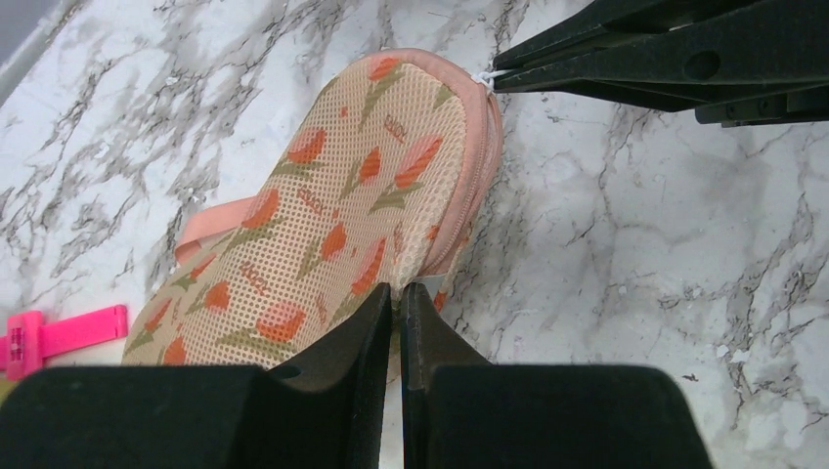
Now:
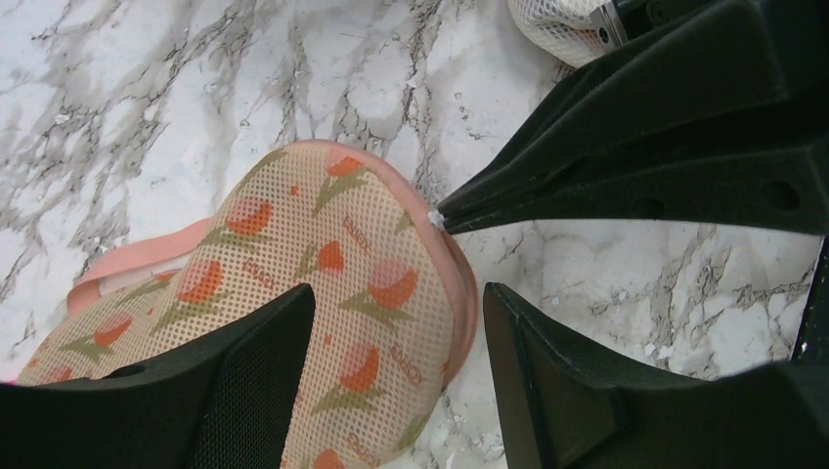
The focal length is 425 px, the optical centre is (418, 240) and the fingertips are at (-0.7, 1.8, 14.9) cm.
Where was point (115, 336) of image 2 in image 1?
[201, 270]
